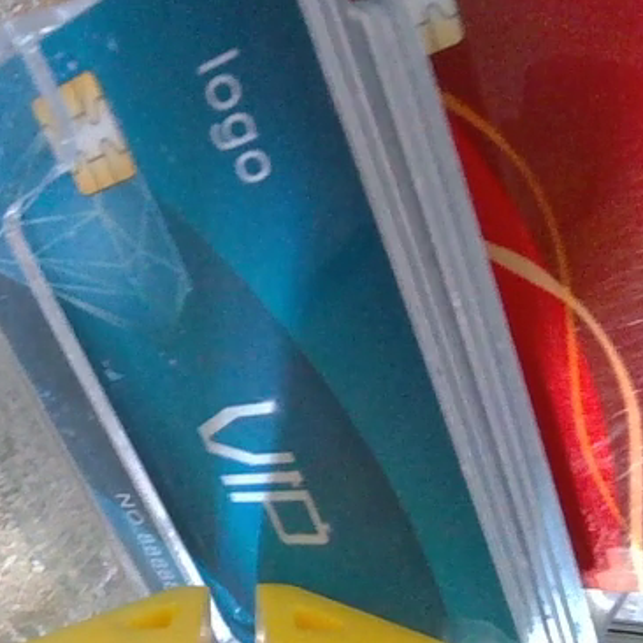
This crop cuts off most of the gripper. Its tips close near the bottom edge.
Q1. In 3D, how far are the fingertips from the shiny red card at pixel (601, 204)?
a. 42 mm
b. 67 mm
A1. b.

